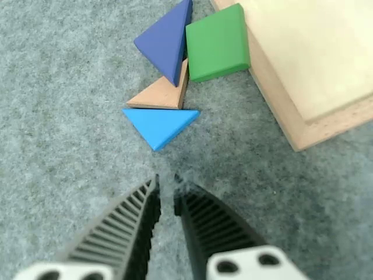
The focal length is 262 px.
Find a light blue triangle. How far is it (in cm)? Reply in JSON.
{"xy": [160, 123], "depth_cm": 15.7}
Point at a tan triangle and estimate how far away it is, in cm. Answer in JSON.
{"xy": [166, 94], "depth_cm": 16.0}
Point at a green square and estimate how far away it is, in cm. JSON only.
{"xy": [216, 42], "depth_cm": 15.1}
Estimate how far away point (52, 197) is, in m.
0.174
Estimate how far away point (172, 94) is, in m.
0.159
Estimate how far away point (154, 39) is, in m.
0.170
